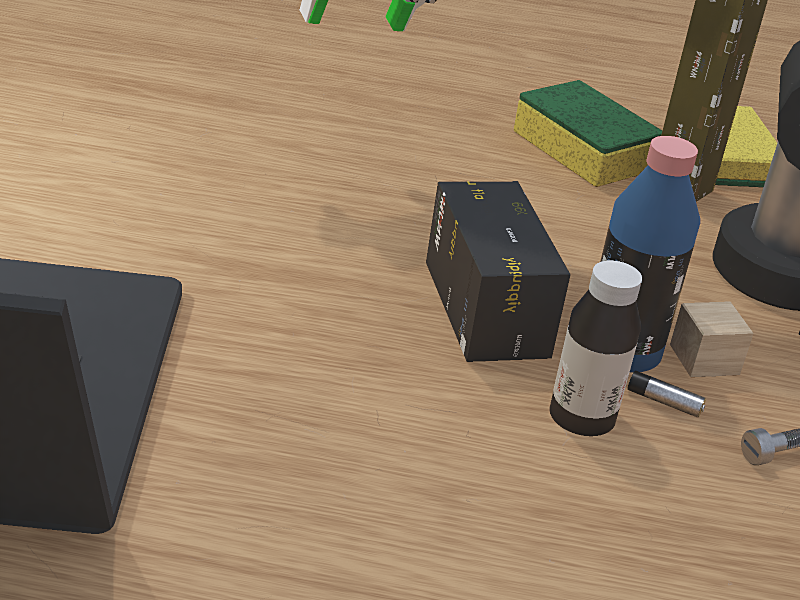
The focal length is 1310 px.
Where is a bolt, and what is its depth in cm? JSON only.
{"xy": [767, 444], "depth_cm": 82.2}
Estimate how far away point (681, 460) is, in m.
0.830
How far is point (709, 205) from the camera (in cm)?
111.4
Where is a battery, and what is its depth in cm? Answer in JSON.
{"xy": [666, 394], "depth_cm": 86.7}
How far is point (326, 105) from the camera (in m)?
1.187
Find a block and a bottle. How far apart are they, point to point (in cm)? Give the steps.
Block: at (711, 339), depth ≈ 88.8 cm
Bottle: at (598, 351), depth ≈ 80.2 cm
Offset in the image plane ≈ 8.9 cm
Depth offset = 88.8 − 80.2 = 8.6 cm
Total distance = √(offset in the image plane² + depth offset²) = √(8.9² + 8.6²) = 12.4 cm
